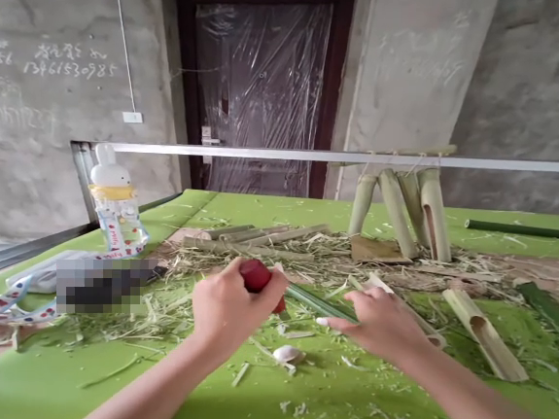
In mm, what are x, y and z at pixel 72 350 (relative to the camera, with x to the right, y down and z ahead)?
(-228, 205, 306)

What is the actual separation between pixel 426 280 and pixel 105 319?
1.746 ft

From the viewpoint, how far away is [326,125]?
203.2cm

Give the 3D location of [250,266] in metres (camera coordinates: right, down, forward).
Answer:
(-0.027, 0.070, 0.277)

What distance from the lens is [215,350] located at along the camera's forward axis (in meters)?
0.241

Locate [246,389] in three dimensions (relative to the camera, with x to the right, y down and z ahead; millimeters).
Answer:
(-31, 225, 260)

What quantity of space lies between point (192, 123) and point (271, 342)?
2.143 m

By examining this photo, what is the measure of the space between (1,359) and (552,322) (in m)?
0.684

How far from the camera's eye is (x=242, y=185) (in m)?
2.316

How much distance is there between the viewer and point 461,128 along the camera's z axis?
2292 millimetres

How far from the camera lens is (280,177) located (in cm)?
222.9

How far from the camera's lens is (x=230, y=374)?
28.1 centimetres

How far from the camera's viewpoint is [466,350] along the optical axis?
1.142 ft

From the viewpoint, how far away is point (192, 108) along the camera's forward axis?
2.152 m

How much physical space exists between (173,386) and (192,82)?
7.450ft

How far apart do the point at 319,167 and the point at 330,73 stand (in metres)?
0.671

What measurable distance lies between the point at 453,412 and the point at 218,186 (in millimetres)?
2242

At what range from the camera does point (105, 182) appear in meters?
0.586
